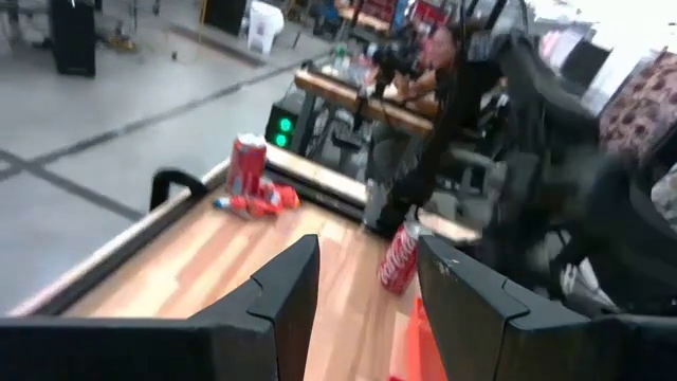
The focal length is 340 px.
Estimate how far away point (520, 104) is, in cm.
37.9
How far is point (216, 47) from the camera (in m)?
4.68
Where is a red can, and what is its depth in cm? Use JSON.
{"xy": [248, 157], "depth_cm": 65.4}
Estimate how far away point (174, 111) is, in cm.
278.4
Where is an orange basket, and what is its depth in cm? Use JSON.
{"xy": [421, 355], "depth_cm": 50.3}
